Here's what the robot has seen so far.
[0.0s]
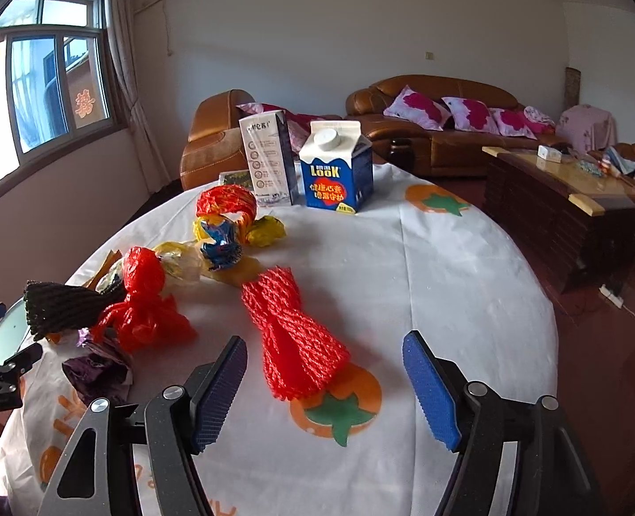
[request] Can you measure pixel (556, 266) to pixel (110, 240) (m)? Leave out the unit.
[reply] 1.56
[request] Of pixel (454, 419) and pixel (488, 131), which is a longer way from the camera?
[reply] pixel (488, 131)
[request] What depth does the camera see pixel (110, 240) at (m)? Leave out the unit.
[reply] 0.37
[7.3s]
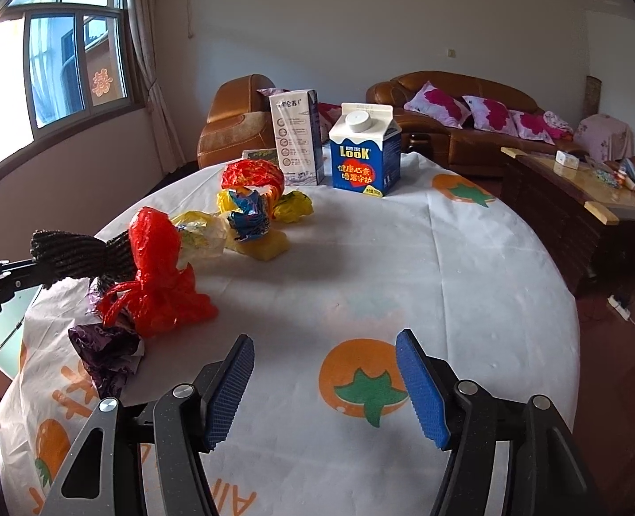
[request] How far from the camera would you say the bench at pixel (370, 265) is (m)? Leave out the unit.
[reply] 0.22
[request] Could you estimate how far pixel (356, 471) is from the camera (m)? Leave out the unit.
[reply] 0.10
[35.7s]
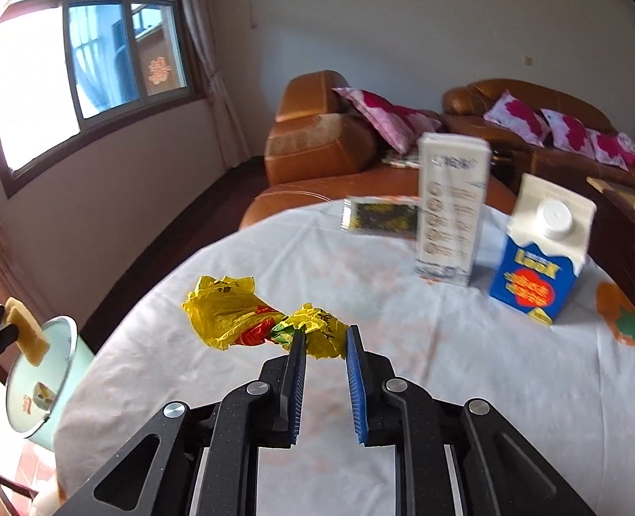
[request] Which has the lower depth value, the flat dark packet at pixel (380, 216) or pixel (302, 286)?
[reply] pixel (302, 286)
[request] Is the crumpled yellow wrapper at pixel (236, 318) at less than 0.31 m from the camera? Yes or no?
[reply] yes
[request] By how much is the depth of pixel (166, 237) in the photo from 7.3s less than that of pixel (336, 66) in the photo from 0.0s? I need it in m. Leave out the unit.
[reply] 2.02
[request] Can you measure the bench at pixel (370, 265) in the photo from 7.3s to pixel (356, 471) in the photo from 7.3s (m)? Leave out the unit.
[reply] 0.16
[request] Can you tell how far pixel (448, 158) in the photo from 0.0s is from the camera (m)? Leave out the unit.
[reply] 1.76
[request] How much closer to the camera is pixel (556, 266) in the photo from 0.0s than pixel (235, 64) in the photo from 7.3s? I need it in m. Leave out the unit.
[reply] 1.15
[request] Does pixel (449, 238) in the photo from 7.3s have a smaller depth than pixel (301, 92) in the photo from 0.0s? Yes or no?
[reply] yes
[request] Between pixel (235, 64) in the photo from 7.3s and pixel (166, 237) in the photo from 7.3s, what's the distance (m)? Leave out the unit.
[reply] 2.73
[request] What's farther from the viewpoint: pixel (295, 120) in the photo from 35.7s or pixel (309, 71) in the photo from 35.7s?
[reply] pixel (309, 71) in the photo from 35.7s
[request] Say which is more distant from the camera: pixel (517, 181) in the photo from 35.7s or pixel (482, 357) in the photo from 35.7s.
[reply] pixel (517, 181) in the photo from 35.7s
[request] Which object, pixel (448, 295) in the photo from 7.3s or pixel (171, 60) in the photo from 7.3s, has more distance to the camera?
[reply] pixel (171, 60) in the photo from 7.3s
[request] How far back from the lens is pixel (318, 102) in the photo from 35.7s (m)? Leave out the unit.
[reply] 1.17
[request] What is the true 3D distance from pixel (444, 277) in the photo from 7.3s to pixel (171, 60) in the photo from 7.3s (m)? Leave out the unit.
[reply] 3.03
